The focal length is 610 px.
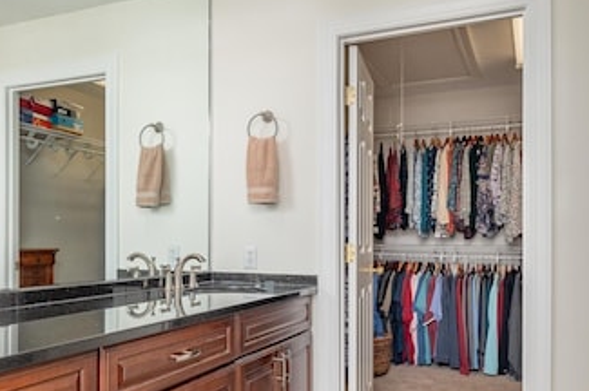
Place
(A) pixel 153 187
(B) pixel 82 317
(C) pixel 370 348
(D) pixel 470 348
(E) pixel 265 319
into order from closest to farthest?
1. (B) pixel 82 317
2. (E) pixel 265 319
3. (A) pixel 153 187
4. (C) pixel 370 348
5. (D) pixel 470 348

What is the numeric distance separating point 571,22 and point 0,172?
2.31 meters

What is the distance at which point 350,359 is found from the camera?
304 centimetres

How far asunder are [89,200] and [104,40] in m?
0.72

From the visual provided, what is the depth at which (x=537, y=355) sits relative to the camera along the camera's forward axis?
2.66 m

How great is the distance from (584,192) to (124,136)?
6.43 feet

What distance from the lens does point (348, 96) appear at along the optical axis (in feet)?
10.2

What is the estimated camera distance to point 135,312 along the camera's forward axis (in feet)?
6.39

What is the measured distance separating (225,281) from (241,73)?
3.53 feet

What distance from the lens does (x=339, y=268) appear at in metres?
2.97

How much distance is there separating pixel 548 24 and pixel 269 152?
1.27 metres

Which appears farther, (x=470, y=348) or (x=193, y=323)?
(x=470, y=348)

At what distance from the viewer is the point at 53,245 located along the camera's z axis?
7.57ft

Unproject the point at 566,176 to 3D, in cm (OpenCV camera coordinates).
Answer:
(107, -7, 268)

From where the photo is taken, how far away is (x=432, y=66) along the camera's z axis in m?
5.12

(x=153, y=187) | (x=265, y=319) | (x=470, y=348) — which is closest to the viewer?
(x=265, y=319)

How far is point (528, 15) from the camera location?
2.76 m

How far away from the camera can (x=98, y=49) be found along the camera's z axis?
8.64 ft

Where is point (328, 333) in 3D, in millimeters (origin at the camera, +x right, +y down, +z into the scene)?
(153, 665, 2935)

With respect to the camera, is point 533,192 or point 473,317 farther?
point 473,317

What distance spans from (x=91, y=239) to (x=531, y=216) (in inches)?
73.0

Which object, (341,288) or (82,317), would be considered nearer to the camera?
(82,317)

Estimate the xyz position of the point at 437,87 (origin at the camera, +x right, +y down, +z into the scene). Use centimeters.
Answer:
(123, -95, 577)
